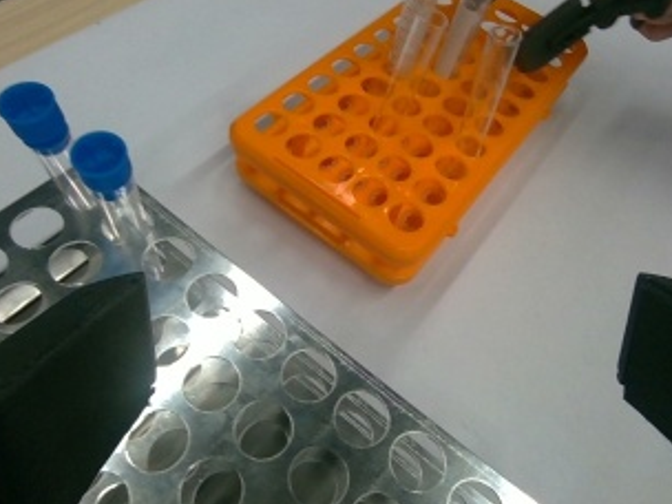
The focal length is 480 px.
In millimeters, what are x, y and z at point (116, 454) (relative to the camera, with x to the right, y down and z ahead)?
(-68, 62, 147)

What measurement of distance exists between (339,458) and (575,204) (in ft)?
0.83

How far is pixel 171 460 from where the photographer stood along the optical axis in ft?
0.49

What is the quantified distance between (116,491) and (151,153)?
21.4cm

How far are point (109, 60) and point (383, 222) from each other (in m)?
0.24

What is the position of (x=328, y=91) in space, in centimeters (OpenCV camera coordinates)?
(-0.4, -9.6, 28.9)

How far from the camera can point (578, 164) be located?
1.117 ft

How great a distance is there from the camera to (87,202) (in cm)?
19.3

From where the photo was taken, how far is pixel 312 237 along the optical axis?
28.4 centimetres

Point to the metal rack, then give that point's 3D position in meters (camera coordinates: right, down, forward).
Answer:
(317, 434), at (-0.006, 0.060, 0.158)

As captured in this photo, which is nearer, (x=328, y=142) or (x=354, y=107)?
(x=328, y=142)

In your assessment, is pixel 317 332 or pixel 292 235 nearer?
pixel 317 332

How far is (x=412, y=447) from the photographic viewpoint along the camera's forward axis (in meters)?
0.16

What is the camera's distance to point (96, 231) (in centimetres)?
18.7

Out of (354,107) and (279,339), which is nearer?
(279,339)

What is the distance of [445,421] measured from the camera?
9.39 inches

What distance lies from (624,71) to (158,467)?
0.45 m

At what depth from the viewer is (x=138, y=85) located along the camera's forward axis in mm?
331
